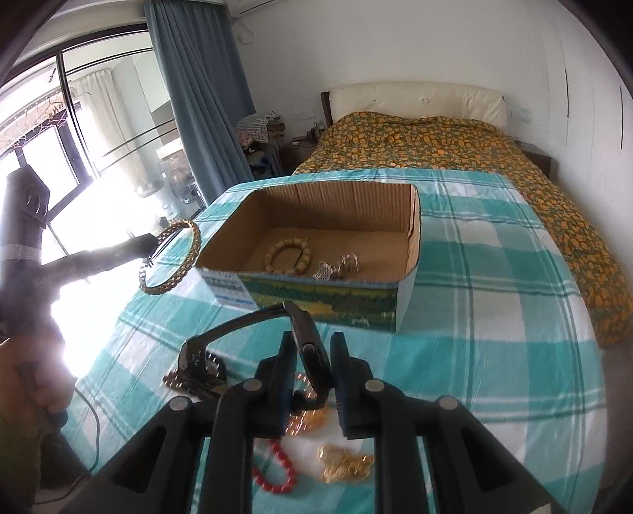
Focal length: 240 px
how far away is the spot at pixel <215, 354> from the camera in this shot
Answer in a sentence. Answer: Measured from the camera, the spot at pixel <215, 354> is 0.284 m away.
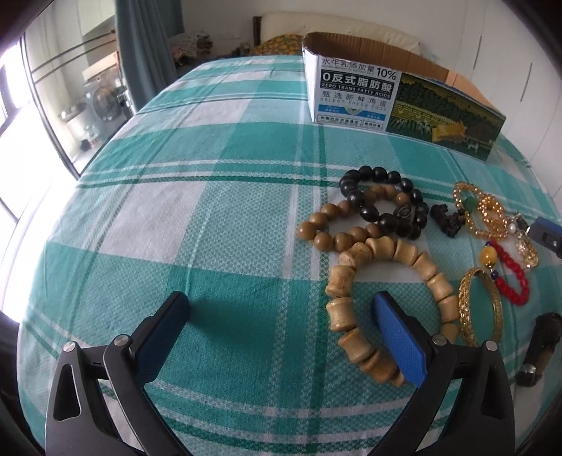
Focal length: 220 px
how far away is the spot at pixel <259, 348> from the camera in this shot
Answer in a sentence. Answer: Measured from the camera, the spot at pixel <259, 348> is 0.097 m away.
